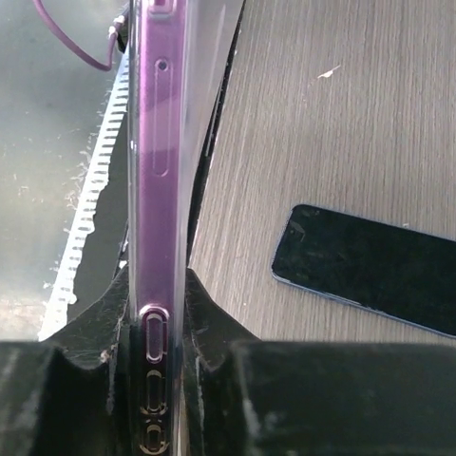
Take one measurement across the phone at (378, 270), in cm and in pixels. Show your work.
Real span ≈ 7.0 cm
Edges: (369, 310), (390, 225)
Span in the image = √((390 − 369)² + (310 − 225)²) = 88 px
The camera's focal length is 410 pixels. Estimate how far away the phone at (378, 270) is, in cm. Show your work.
Depth = focal length × real span / span in the image = 410 × 7.0 / 88 = 32.6 cm
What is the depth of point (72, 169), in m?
0.469
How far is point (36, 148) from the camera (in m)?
0.501
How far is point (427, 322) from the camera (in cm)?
29.3
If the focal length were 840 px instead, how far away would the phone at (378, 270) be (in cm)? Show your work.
Depth = focal length × real span / span in the image = 840 × 7.0 / 88 = 66.8 cm
